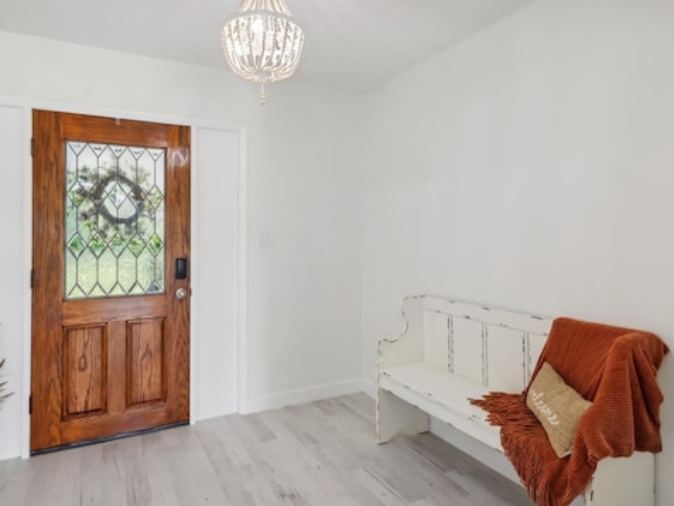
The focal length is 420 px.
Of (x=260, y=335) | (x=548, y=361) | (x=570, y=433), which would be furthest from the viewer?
(x=260, y=335)

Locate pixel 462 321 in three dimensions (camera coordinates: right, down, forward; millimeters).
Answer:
(755, 415, 2682)

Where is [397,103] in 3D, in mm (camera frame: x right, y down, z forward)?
(452, -1148, 3228)

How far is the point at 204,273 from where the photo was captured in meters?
2.94

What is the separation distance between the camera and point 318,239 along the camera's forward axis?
3.44 m

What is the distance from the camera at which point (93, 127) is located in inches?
98.6

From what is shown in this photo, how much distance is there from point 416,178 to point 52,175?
2.42 meters

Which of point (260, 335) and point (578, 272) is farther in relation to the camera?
point (260, 335)

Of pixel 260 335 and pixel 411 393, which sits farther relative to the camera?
pixel 260 335

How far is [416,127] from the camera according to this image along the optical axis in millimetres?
3068

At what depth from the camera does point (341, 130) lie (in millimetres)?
3521

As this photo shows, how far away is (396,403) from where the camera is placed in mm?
2843

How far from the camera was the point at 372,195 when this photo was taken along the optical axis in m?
3.52

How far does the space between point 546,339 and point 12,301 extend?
299 cm

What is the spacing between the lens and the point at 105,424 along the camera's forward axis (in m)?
2.60

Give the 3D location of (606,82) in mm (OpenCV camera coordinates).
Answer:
(1204, -773, 2003)

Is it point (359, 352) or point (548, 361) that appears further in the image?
point (359, 352)

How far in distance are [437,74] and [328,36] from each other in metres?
0.82

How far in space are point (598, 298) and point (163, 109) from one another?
109 inches

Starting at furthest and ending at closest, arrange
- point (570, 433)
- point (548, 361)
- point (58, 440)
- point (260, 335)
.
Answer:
point (260, 335) > point (58, 440) > point (548, 361) > point (570, 433)

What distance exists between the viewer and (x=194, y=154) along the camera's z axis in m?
2.84

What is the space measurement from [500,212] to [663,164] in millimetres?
777

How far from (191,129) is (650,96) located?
2.53 metres
